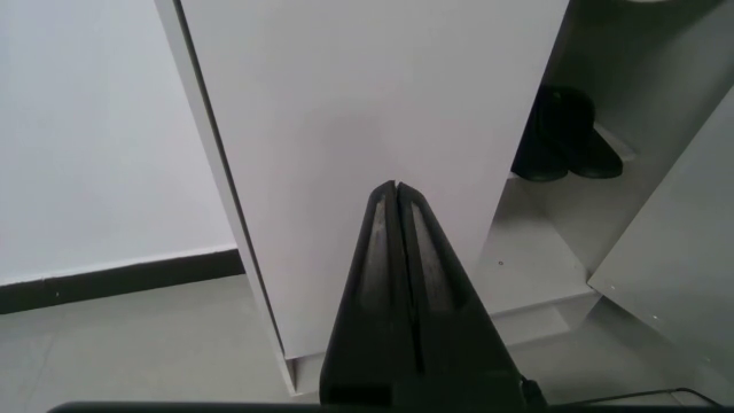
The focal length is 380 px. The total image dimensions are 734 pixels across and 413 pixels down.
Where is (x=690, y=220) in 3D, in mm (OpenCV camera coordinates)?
(449, 14, 514)

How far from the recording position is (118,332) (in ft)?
2.395

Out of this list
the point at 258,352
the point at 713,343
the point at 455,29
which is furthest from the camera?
the point at 258,352

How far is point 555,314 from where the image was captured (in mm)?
778

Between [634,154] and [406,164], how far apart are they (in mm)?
410

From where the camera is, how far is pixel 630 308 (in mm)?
632

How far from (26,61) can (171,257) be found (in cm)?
41.1

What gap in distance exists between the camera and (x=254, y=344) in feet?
2.393

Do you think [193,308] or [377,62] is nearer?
[377,62]

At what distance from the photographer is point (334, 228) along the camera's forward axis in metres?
0.411

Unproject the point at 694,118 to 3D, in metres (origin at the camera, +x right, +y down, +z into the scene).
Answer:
(0.422, -0.119, 0.480)

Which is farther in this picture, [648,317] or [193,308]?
[193,308]

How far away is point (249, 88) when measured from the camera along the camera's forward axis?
0.921 ft

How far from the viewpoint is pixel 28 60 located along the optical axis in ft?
1.569

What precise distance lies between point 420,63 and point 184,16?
176 millimetres

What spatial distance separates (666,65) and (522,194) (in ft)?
1.213

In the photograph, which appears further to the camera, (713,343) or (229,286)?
(229,286)

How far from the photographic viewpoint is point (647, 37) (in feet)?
1.705

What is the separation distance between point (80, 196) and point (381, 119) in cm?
58.3

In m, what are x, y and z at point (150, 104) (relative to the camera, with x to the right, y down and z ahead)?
(-0.325, -0.158, 0.554)

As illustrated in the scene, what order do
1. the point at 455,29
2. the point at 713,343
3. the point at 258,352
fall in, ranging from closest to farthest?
the point at 455,29, the point at 713,343, the point at 258,352

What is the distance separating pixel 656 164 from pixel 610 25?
225mm

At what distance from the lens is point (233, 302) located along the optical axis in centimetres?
78.7
